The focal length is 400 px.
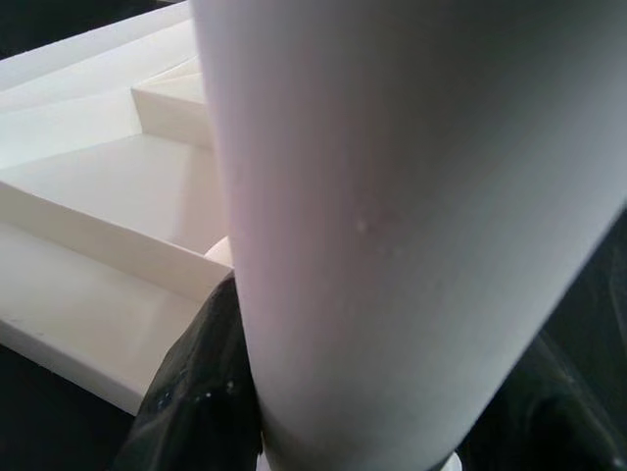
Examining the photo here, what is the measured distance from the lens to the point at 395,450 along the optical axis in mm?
57

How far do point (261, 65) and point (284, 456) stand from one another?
6.0cm

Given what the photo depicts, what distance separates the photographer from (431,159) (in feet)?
0.15

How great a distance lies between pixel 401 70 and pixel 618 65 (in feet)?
0.07

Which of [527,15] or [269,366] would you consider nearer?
[527,15]

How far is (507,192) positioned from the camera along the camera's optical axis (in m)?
0.05

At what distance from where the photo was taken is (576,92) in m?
0.04

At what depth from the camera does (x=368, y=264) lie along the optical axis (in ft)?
0.17

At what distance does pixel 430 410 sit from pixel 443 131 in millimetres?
38

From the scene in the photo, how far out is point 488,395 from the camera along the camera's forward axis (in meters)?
0.06

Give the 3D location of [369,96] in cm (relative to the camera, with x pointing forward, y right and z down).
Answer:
(4.3, 0.6, -1.5)

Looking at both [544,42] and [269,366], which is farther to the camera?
[269,366]

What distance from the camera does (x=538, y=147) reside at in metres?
0.04

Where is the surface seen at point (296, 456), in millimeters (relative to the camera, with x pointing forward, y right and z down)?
(63, -3, 36)

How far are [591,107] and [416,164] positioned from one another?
0.75 inches

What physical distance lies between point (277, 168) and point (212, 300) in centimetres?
2.9

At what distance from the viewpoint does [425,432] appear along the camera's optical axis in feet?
0.18

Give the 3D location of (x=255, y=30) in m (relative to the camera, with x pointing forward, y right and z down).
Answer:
(0.045, -0.007, -0.023)

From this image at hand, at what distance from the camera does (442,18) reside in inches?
1.54
